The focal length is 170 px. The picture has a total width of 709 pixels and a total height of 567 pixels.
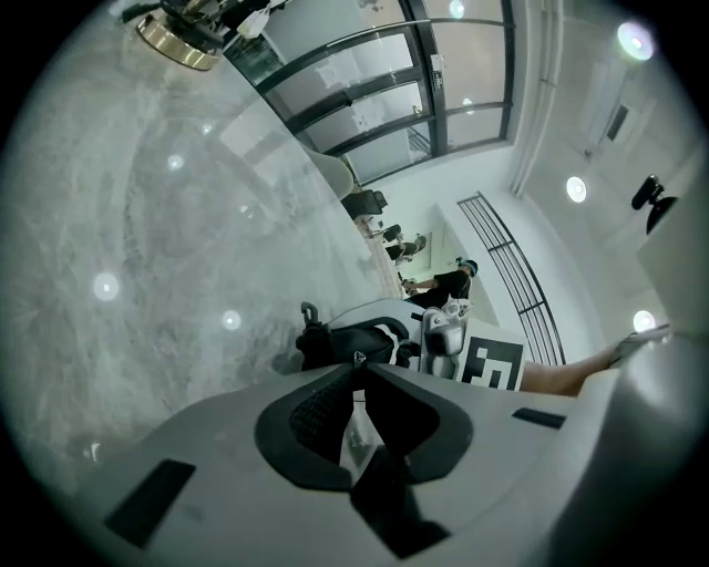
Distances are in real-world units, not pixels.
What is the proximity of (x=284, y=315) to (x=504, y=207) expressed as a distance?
16.802ft

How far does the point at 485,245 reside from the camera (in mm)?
3110

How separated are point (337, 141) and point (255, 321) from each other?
3.262 meters

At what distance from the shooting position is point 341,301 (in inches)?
11.68

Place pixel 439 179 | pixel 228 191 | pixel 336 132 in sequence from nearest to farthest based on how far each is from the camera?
1. pixel 228 191
2. pixel 336 132
3. pixel 439 179

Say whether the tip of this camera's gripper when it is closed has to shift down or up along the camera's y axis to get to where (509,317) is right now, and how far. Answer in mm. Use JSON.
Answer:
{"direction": "down", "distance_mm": 598}

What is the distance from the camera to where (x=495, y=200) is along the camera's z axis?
3.269m

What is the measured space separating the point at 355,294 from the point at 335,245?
119mm

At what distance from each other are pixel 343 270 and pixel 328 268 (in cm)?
7.6

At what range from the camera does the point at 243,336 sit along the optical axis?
105 mm

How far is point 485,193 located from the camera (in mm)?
3411

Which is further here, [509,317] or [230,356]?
[509,317]

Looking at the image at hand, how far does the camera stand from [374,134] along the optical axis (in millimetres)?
2280

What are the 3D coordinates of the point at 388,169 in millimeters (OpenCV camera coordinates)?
(615, -2305, 3010)

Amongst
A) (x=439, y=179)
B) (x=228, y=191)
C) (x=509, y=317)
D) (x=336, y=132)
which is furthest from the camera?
(x=439, y=179)

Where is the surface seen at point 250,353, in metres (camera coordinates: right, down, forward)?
(-0.079, 0.052, 0.106)

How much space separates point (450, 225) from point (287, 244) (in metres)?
4.178

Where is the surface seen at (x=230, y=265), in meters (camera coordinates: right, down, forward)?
(-0.100, -0.014, 0.114)

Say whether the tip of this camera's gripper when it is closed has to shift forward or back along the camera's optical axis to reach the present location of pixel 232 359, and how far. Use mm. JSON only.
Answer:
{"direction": "back", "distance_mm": 20}

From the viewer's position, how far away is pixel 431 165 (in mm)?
2770

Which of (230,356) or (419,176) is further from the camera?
(419,176)

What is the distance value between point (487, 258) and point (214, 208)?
160.16 inches

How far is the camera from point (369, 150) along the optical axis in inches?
100.90

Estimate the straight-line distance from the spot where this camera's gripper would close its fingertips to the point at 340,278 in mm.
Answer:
232

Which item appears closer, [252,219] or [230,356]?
[230,356]

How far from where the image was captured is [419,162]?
287.6cm

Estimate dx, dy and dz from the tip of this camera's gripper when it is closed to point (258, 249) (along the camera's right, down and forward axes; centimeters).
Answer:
(-10.4, -8.6, 3.8)
